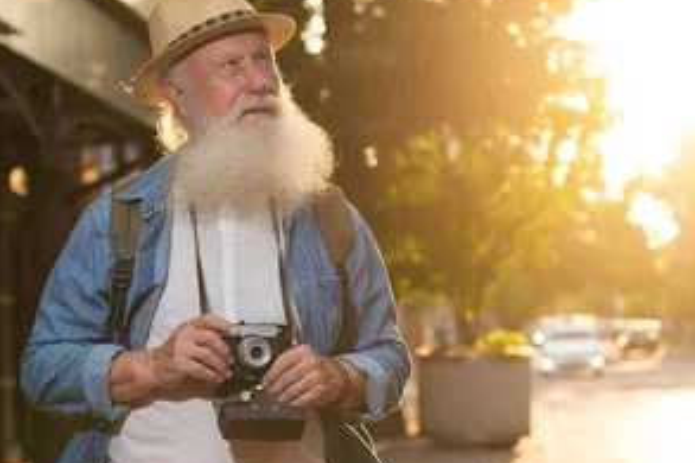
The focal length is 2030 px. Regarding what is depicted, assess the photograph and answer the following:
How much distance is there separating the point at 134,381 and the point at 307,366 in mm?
287

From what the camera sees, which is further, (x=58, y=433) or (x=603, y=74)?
(x=603, y=74)

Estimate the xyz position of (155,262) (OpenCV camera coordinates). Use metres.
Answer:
(-0.32, 0.05, 3.41)

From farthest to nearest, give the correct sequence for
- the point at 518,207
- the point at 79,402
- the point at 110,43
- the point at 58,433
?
the point at 518,207 → the point at 110,43 → the point at 58,433 → the point at 79,402

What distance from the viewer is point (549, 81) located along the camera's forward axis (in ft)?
65.9

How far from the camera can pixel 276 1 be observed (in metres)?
20.1

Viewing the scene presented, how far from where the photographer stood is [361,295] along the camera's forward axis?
11.5 ft

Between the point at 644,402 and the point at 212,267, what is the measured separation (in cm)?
2776

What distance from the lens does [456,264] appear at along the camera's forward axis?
77.1 ft

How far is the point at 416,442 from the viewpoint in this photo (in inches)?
875

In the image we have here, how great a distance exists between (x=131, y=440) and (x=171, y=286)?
0.27 metres

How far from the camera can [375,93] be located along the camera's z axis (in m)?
19.3

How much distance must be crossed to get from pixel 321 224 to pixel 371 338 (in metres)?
0.22

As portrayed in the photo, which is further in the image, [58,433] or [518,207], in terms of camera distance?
[518,207]

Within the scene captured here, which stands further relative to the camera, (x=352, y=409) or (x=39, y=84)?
(x=39, y=84)

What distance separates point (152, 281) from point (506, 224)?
20679mm

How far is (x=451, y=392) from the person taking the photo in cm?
2064

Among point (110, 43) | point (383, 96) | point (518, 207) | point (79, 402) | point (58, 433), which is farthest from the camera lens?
point (518, 207)

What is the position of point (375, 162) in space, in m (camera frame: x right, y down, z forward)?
(0.29, -0.69, 20.53)

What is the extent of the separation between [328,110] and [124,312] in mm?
15933

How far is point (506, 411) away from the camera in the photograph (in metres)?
20.6

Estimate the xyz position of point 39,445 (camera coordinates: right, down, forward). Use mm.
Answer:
(-1889, 1309, 12471)

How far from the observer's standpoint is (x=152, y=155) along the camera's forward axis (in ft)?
64.2
